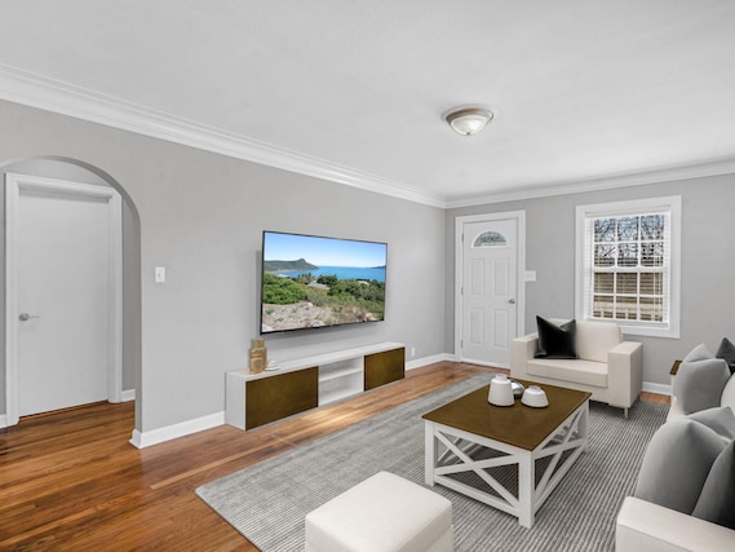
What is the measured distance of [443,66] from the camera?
2294 mm

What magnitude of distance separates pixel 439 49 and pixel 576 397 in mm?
2419

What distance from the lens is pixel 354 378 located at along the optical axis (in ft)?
14.5

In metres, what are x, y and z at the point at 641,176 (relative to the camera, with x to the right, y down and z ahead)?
(3.02, -1.10, 4.57)

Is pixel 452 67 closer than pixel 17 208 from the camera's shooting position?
Yes

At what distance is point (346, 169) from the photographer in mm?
4454

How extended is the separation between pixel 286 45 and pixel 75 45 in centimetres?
108

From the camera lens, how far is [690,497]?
1.37 m

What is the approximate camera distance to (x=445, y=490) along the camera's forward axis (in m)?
2.43

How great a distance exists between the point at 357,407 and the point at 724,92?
3600 millimetres

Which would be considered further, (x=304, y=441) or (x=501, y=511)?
(x=304, y=441)

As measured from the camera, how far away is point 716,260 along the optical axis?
4.19 metres

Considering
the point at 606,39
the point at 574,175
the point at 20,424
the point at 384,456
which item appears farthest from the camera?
the point at 574,175

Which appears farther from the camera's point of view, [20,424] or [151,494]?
[20,424]

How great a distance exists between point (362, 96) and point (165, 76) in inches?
46.8

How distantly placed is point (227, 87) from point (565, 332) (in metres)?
3.79

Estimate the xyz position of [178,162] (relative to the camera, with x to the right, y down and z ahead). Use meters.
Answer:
(-1.47, -0.89, 3.17)

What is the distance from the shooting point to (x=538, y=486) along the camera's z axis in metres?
2.28

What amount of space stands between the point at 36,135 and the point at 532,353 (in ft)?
14.8

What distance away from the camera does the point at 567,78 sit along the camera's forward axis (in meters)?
2.42

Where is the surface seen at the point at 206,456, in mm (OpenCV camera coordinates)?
(-1125, 1259, 2833)

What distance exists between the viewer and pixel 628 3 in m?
1.76

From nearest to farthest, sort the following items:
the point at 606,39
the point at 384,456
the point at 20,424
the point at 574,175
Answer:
the point at 606,39 < the point at 384,456 < the point at 20,424 < the point at 574,175
